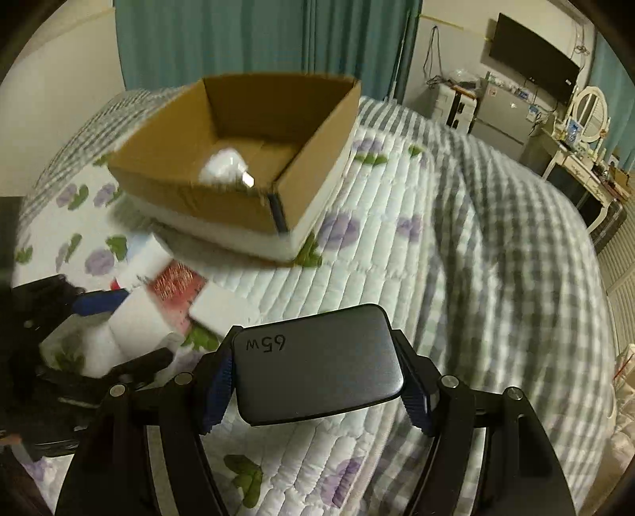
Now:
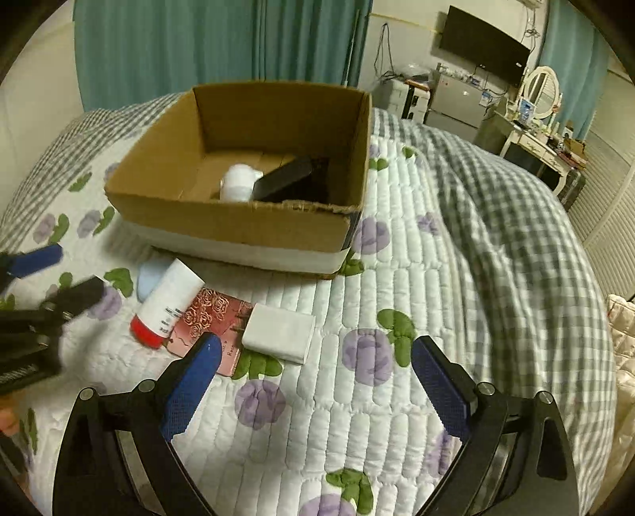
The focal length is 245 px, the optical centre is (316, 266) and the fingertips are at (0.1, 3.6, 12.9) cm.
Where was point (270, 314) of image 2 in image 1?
[214, 294]
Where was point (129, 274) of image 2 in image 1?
[125, 241]
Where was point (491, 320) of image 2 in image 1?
[456, 353]
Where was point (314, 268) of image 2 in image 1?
[265, 253]
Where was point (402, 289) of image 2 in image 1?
[353, 294]
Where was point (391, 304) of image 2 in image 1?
[335, 307]
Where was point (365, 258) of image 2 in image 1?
[326, 253]
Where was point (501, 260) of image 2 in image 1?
[486, 281]
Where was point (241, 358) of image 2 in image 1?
[191, 328]
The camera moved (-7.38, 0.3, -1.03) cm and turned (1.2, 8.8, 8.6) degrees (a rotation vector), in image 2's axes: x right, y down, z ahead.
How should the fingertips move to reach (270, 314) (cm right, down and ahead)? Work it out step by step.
In image 1: (214, 294)
Lens distortion: small
With the camera's turn undone = (214, 294) rotated by (-1.2, -8.8, -8.6) degrees = (173, 321)
Disparity in x = 173 - 270 = -97 px
Pixels from centre = 173 - 316 = -143 px
Depth = (focal length * move right - pixels from centre * move ahead) / disparity = (245 * (-7.38) - (-143) * (-1.03)) / (-97) = (-1808.1 - 147.29) / (-97) = -1955.39 / (-97) = 20.2 cm
Right of the camera: about -3.9 cm
Down from the camera: about 4.1 cm
From the fingertips = (right, down, depth) - fingertips = (-3.9, 4.1, 20.2) - (0.1, 3.6, 12.9) = (-4.0, 0.5, 7.3) cm
Between the fingers? no
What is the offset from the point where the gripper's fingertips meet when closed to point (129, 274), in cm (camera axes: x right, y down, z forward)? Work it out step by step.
In image 1: (125, 241)
Lens distortion: too large to triangulate
Depth: about 21.1 cm
Right of the camera: about -20.5 cm
Down from the camera: about 0.8 cm
From the fingertips = (right, down, depth) - fingertips = (-20.5, 0.8, 21.1) - (0.1, 3.6, 12.9) = (-20.6, -2.8, 8.2) cm
Between the fingers? no
